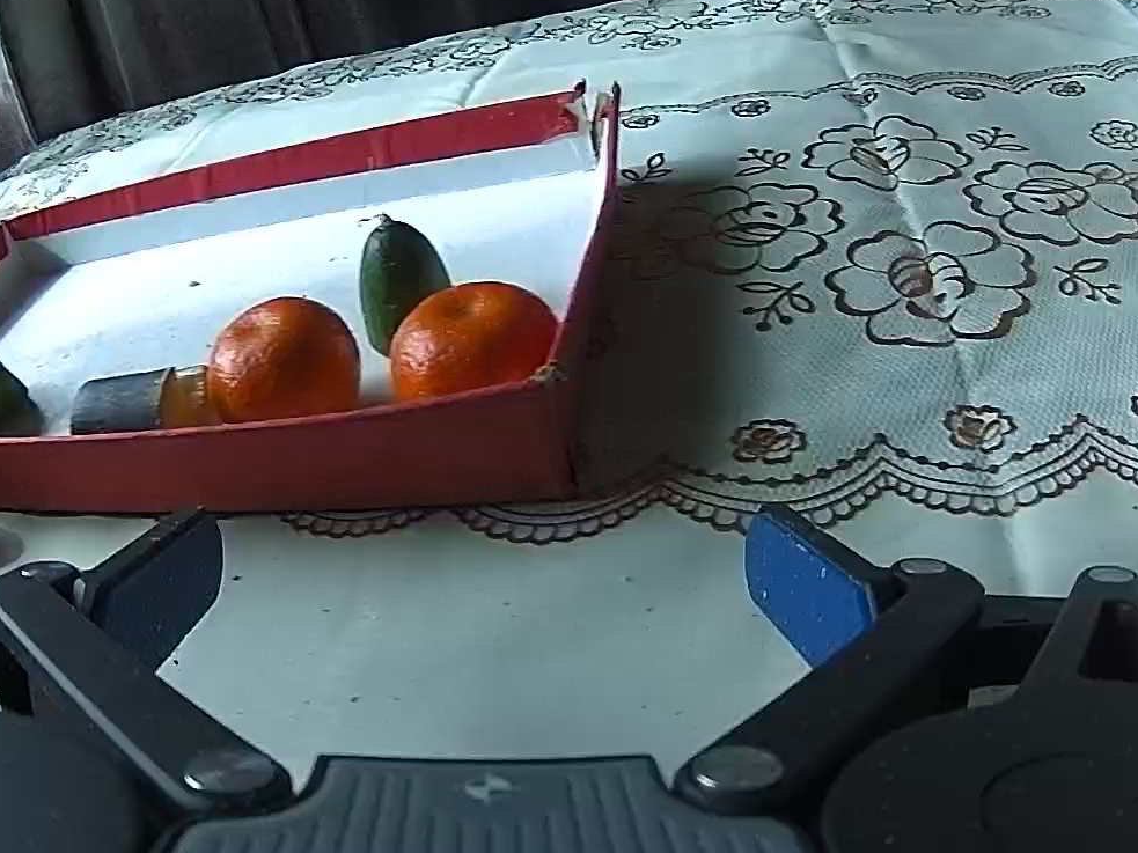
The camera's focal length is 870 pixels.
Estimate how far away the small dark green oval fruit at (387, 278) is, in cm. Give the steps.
Physical span ≈ 2.9 cm
Opposite edges: (361, 309), (425, 236)
Apparent span = √((425 - 361)² + (309 - 236)²) = 97 px
Distance = focal length · physical span / apparent span = 870 · 2.9 / 97 = 26.0 cm
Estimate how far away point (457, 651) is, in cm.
16.8
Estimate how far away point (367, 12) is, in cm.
104.5
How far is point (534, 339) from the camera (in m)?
0.207
